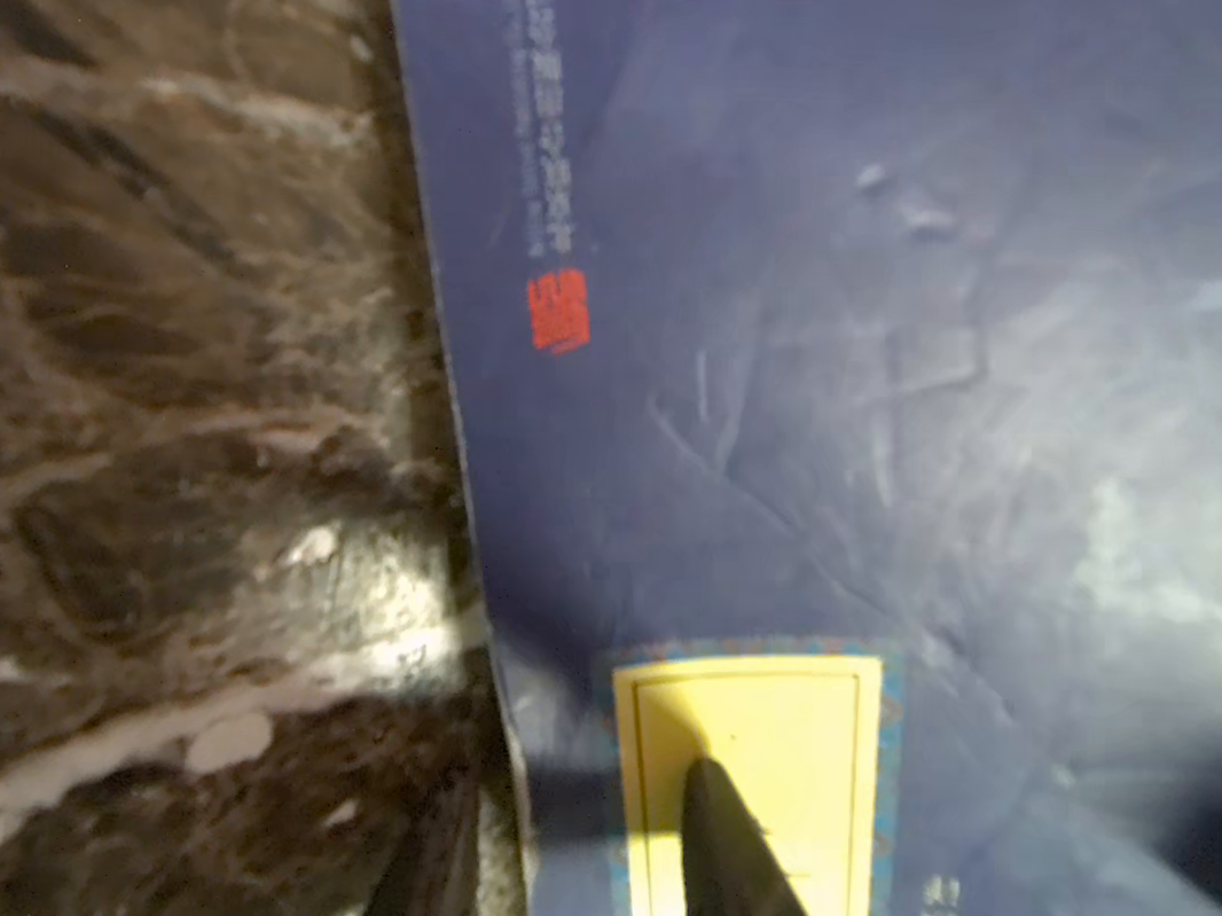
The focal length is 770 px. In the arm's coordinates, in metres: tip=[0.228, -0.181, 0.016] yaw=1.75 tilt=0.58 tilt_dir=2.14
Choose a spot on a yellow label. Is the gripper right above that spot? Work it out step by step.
Yellow label: pixel (786, 714)
Going straight down, the gripper lands at: (565, 811)
Gap right in the image ≈ 0.020 m
Gap up in the image ≈ 0.015 m
Image right, in the arm's axes = (cos(yaw), sin(yaw)) = (cos(1.75), sin(1.75)) = (-0.178, 0.984)
Image up, in the arm's axes = (-sin(yaw), cos(yaw)) = (-0.984, -0.178)
Move = gap right × image right + gap up × image up = 0.020 × (-0.178, 0.984) + 0.015 × (-0.984, -0.178) = (-0.018, 0.017) m
New position = tip + move = (0.228, -0.181) + (-0.018, 0.017) = (0.210, -0.164) m
Distance to move = √((-0.018)² + 0.017²) = 0.025 m
Lined up (within 0.02 m)? 0.025 ≥ 0.02, so no
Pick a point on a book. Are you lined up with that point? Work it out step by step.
Book: pixel (1054, 155)
Going straight down, the gripper lands at: (565, 811)
Gap right in the image ≈ 0.037 m
Gap up in the image ≈ 0.073 m
Image right, in the arm's axes = (cos(yaw), sin(yaw)) = (cos(1.75), sin(1.75)) = (-0.178, 0.984)
Image up, in the arm's axes = (-sin(yaw), cos(yaw)) = (-0.984, -0.178)
Move = gap right × image right + gap up × image up = 0.037 × (-0.178, 0.984) + 0.073 × (-0.984, -0.178) = (-0.078, 0.023) m
New position = tip + move = (0.228, -0.181) + (-0.078, 0.023) = (0.150, -0.158) m
Distance to move = √((-0.078)² + 0.023²) = 0.081 m
Lined up (within 0.02 m)? 0.081 ≥ 0.02, so no
